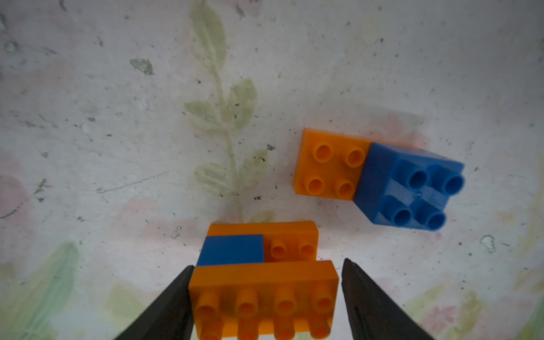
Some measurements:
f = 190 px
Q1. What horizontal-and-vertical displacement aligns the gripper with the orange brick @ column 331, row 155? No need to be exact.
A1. 3 centimetres right, then 5 centimetres up

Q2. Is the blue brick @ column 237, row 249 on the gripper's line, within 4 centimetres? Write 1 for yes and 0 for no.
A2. 1

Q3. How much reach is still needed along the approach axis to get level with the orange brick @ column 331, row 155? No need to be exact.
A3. ~2 centimetres

